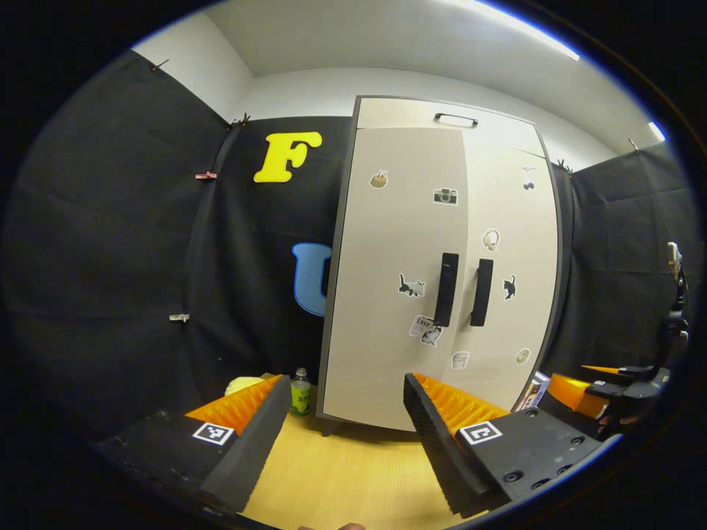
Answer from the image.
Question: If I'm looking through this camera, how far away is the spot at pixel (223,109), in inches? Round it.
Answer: The camera is 39 in from the spot at pixel (223,109).

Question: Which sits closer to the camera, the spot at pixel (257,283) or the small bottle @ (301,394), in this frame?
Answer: The small bottle @ (301,394) is closest.

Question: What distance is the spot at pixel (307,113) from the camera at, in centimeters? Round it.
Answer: Roughly 98 cm from the viewpoint.

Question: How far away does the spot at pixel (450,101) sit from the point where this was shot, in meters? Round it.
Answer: 0.48 m.

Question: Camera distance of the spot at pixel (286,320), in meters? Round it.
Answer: Looks like 0.88 m.

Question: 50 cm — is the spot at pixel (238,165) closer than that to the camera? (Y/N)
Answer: N

